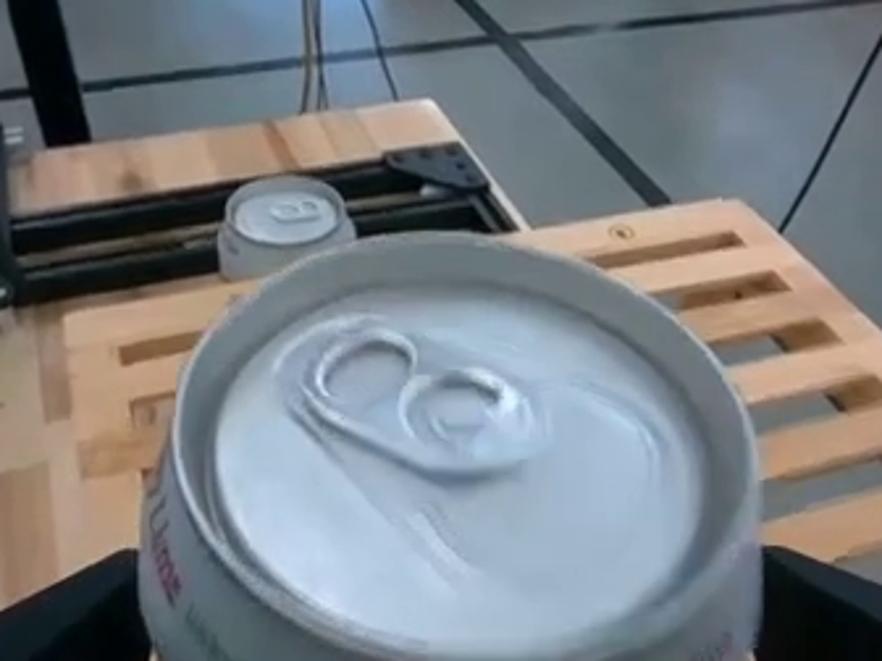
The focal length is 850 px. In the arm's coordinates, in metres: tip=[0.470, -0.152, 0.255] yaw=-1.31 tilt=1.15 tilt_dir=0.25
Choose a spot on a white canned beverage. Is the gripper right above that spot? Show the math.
White canned beverage: at (452, 518)
Where the gripper would land: (458, 576)
Offset right in the image ≈ -0.004 m
Offset up in the image ≈ -0.014 m (as if seen from straight overhead; perspective puts the point's pixel above the landing spot)
Image right, in the arm's axes = (cos(yaw), sin(yaw)) = (cos(-1.31), sin(-1.31)) = (0.258, -0.966)
Image up, in the arm's axes = (-sin(yaw), cos(yaw)) = (0.966, 0.258)
Move = offset right × image right + offset up × image up = -0.004 × (0.258, -0.966) + (-0.014) × (0.966, 0.258) = (-0.015, 0.000) m
New position = tip + move = (0.470, -0.152) + (-0.015, 0.000) = (0.455, -0.152) m
Length of the move = √((-0.015)² + 0.000²) = 0.015 m
Lined up (within 0.02 m)? 0.015 < 0.02, so yes
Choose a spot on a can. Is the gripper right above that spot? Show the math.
Can: at (284, 216)
Where the gripper would land: (458, 576)
Offset right in the image ≈ -0.050 m
Offset up in the image ≈ 0.289 m
Image right, in the arm's axes = (cos(yaw), sin(yaw)) = (cos(-1.31), sin(-1.31)) = (0.258, -0.966)
Image up, in the arm's axes = (-sin(yaw), cos(yaw)) = (0.966, 0.258)
Move = offset right × image right + offset up × image up = -0.050 × (0.258, -0.966) + 0.289 × (0.966, 0.258) = (0.266, 0.123) m
New position = tip + move = (0.470, -0.152) + (0.266, 0.123) = (0.736, -0.029) m
Length of the move = √(0.266² + 0.123²) = 0.293 m
Lined up (within 0.02 m)? 0.293 ≥ 0.02, so no
